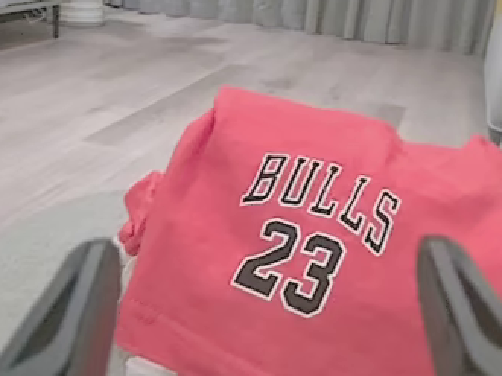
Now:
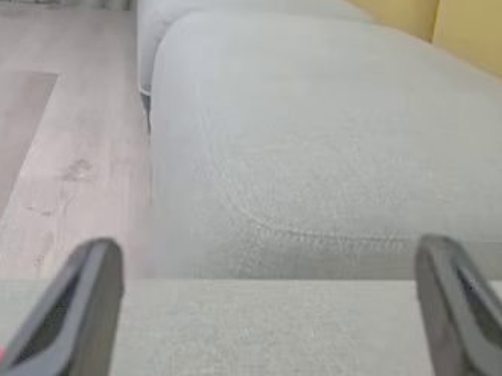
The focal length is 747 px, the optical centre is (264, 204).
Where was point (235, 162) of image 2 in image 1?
out of view
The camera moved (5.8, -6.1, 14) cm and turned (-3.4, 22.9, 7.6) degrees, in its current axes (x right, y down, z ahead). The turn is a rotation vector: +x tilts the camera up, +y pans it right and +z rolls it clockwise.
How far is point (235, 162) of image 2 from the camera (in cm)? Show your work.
Same point in image 1: out of view, so can't triangulate
Depth ~ 71.9 cm
